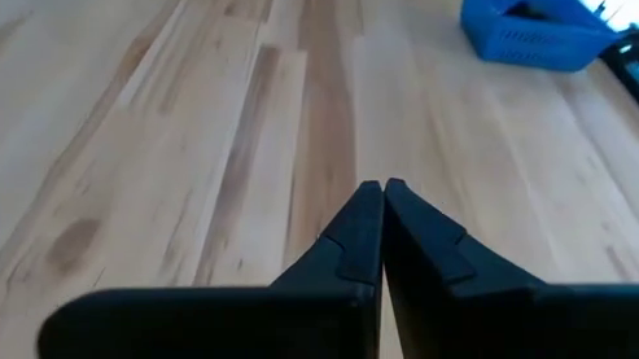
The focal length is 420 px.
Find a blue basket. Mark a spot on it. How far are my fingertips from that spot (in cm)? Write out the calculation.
Where the fingertips would meet: pixel (387, 197), depth ≈ 10.9 cm
Blue basket: pixel (559, 43), depth ≈ 44.5 cm
Ahead = object depth − fingertip depth = 44.5 − 10.9 = 33.6 cm
Right of the fingertips ≈ 21.5 cm
Down from the fingertips ≈ -10.6 cm
Total distance = √(ahead² + right² + down²) = √(33.6² + 21.5² + (-10.6)²) = 41.3 cm
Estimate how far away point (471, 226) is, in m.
0.283
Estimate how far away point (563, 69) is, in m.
0.474
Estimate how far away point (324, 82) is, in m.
0.368
